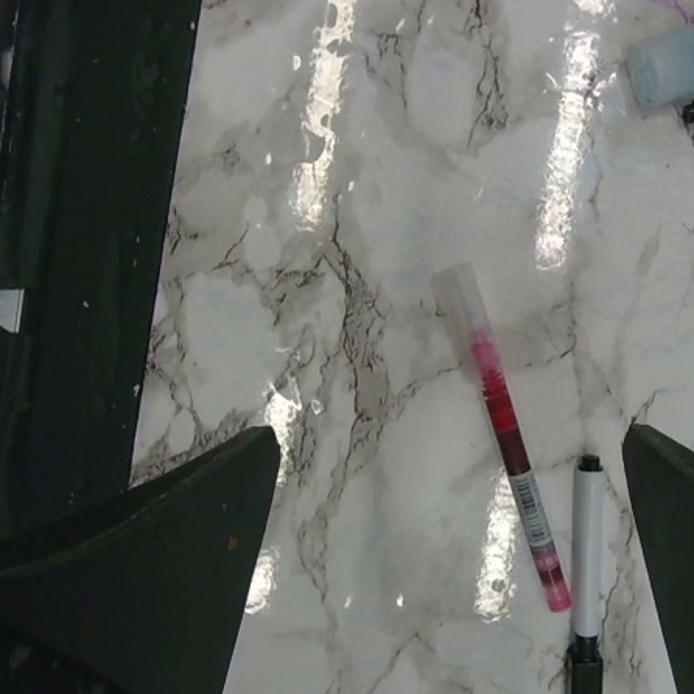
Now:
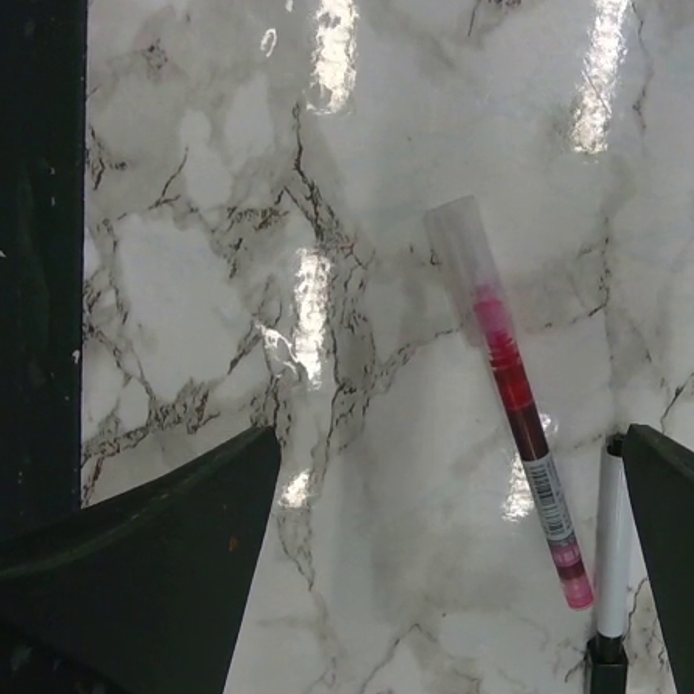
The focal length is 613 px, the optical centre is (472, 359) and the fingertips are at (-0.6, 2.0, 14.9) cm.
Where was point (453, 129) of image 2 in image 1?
[455, 214]
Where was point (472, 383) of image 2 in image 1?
[467, 412]
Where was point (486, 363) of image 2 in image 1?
[479, 395]
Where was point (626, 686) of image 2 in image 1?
[602, 692]
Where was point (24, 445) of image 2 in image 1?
[79, 468]
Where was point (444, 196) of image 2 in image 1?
[447, 263]
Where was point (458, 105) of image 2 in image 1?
[459, 196]
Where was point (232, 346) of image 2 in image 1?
[270, 381]
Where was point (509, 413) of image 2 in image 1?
[498, 435]
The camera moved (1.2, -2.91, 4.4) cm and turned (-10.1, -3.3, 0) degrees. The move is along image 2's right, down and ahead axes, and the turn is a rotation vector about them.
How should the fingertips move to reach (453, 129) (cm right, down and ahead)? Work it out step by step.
Same point in image 1: (455, 214)
Lens distortion: small
With the camera's turn undone = (455, 214) rotated by (10.1, 3.3, 0) degrees = (490, 94)
Parallax in x = 490 − 453 = 37 px
Pixels from centre = 490 − 472 = 18 px
Depth = (focal length × move right − pixels from centre × move ahead) / parallax = (613 × 1.2 − 18 × 4.4) / 37 = (735.6 − 79.2) / 37 = 656.4 / 37 = 17.7 cm
Right of the camera = (x − centre x) × depth / focal length = (453 − 472) × 17.7 / 613 = -0.5 cm
Down from the camera = (y − centre y) × depth / focal length = (129 − 359) × 17.7 / 613 = -6.6 cm
From the fingertips = (right, down, depth) − fingertips = (-0.5, -6.6, 17.7) − (-0.6, 2.0, 14.9) = (0.1, -8.6, 2.8) cm
If I closed now, would that point be between the fingertips? no
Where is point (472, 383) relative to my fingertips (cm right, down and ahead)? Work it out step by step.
Same point in image 1: (467, 412)
Lens distortion: small
With the camera's turn undone = (467, 412) rotated by (10.1, 3.3, 0) degrees = (502, 304)
Parallax in y = 304 − 383 = -79 px
Pixels from centre = 304 − 359 = -55 px
Depth = (focal length × move down − pixels from centre × move ahead) / parallax = (613 × (-2.91) − (-55) × 4.4) / (-79) = (-1783.83 − (-242)) / (-79) = -1541.83 / (-79) = 19.5 cm
Right of the camera = (x − centre x) × depth / focal length = (472 − 472) × 19.5 / 613 = 0.0 cm
Down from the camera = (y − centre y) × depth / focal length = (383 − 359) × 19.5 / 613 = 0.8 cm
From the fingertips = (right, down, depth) − fingertips = (0.0, 0.8, 19.5) − (-0.6, 2.0, 14.9) = (0.6, -1.2, 4.6) cm
If I closed now, would that point be between the fingertips? no
